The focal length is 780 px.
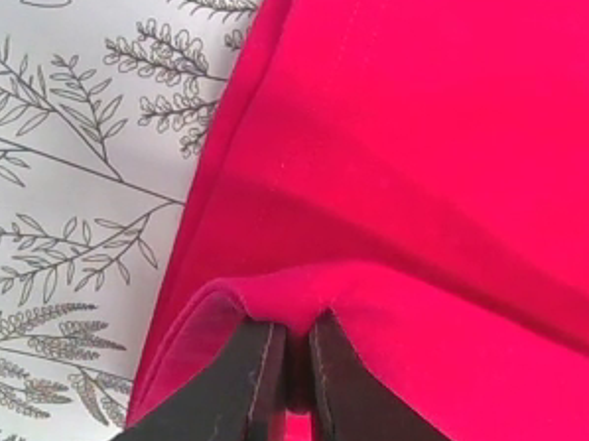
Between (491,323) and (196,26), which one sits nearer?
(196,26)

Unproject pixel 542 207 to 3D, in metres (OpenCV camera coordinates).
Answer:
(0.065, -0.003, 0.203)

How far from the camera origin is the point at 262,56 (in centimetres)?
19.0

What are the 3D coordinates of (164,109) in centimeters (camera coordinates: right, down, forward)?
(-3.2, -2.8, 19.3)

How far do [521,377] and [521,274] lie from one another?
1.14 inches

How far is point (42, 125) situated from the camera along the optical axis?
0.192m

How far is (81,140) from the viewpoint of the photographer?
0.636ft

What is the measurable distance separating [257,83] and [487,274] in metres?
0.079

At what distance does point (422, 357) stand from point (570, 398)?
0.045 metres

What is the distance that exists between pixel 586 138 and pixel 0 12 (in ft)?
0.489

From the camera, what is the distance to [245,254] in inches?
7.95

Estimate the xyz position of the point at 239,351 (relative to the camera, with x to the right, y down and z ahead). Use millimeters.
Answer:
(-8, 20, 115)

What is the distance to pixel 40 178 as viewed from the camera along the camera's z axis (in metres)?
0.196

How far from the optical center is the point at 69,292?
20.4 cm

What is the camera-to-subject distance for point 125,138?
0.638ft

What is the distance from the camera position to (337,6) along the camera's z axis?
18.7cm

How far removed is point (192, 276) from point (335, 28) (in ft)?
0.240

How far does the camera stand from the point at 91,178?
196 mm

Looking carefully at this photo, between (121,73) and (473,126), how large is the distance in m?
0.089
